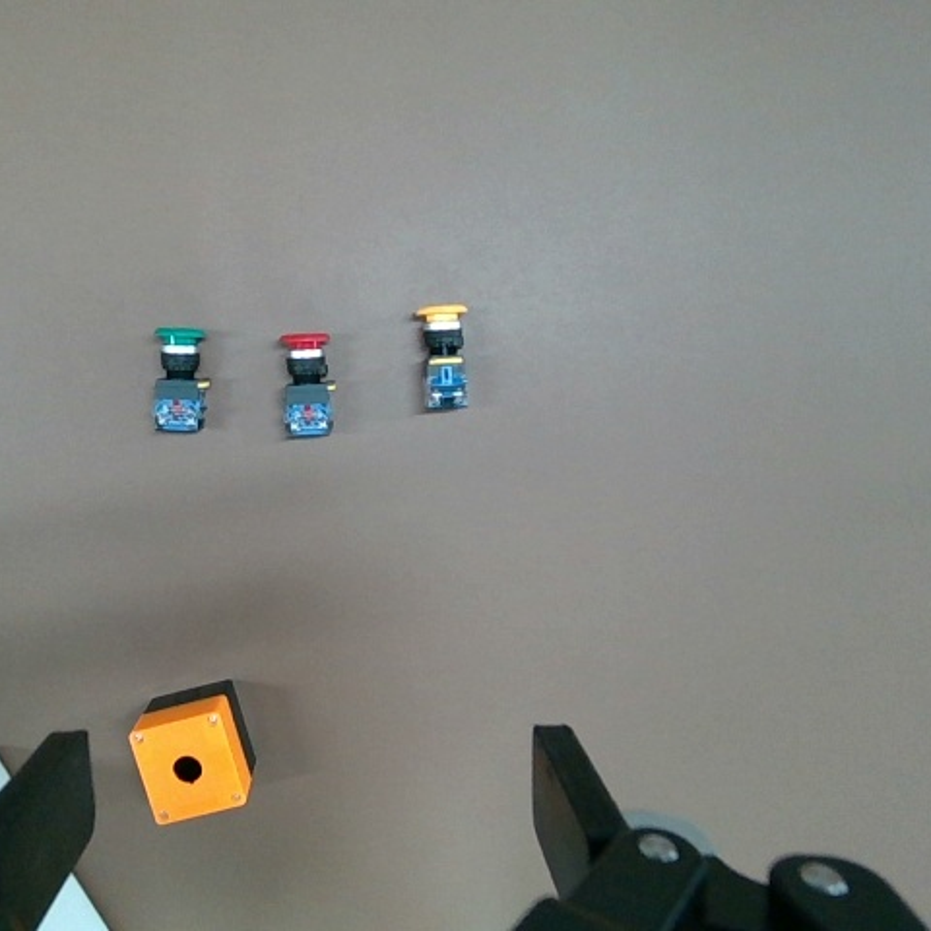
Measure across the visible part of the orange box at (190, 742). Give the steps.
Actual size ≈ 9.7 cm
Edges: (176, 692), (210, 813)
Size in the image = √((210 − 176)² + (813 − 692)²) = 126 px
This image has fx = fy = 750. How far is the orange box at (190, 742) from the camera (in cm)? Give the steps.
Depth = focal length × actual size / size in the image = 750 × 9.7 / 126 = 57.7 cm
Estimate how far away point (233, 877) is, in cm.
64.3
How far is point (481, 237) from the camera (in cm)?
57.8
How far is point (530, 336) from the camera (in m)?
0.588
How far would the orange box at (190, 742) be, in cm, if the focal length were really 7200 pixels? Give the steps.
Depth = focal length × actual size / size in the image = 7200 × 9.7 / 126 = 554.3 cm
